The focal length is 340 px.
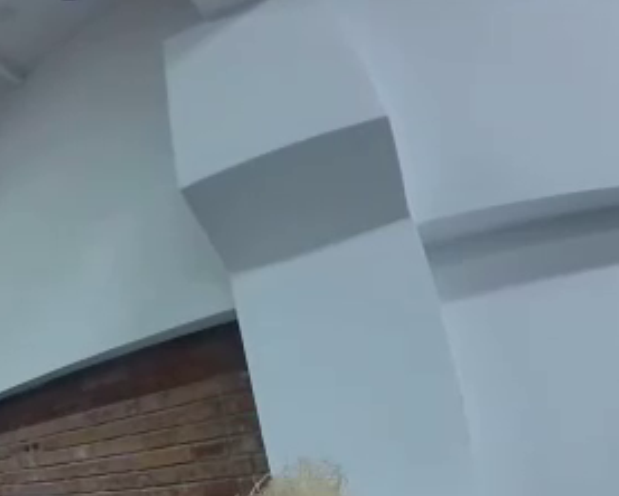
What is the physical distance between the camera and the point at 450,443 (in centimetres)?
51.5

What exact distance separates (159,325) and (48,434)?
2.461 ft

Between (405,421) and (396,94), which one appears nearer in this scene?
(405,421)

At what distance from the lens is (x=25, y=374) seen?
2.796ft

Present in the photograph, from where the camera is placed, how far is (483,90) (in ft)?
2.67

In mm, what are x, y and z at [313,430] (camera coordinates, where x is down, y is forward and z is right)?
(342, 578, 10)

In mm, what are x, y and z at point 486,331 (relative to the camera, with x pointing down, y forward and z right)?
(176, 743, 423)

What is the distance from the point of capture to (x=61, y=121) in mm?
1228

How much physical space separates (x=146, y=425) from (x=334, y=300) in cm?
70.0

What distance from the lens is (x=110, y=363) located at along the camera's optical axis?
0.94 meters

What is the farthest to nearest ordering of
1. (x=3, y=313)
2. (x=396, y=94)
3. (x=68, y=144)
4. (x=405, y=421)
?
(x=68, y=144), (x=3, y=313), (x=396, y=94), (x=405, y=421)

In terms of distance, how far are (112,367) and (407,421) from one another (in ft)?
2.97

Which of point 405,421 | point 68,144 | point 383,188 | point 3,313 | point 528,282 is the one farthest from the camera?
point 68,144

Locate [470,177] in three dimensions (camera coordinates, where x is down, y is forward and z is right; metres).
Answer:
(-0.166, 0.730, 0.341)

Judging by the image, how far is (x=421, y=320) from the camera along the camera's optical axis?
24.09 inches

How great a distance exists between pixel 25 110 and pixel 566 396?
229.8 centimetres

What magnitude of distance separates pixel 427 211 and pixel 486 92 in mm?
373

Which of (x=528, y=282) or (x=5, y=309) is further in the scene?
(x=5, y=309)

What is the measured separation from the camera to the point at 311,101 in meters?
0.66

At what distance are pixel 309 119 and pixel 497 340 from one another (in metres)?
0.63

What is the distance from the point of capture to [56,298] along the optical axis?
35.98 inches

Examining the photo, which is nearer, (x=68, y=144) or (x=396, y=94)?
(x=396, y=94)

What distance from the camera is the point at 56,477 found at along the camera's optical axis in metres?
0.85
